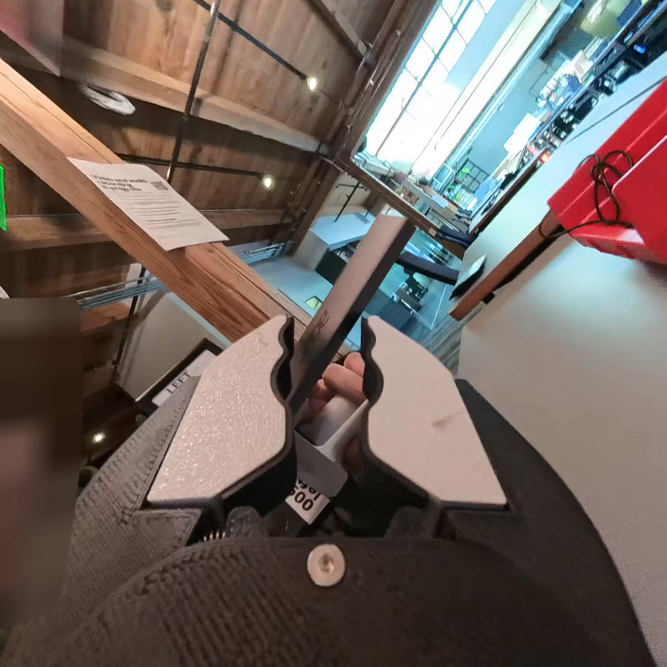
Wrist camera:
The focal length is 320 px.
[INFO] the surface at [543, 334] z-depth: 16.4 inches
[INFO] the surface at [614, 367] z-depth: 10.7 inches
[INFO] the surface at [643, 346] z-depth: 10.3 inches
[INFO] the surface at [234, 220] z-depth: 170.2 inches
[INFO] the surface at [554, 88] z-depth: 200.2 inches
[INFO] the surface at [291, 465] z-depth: 3.0 inches
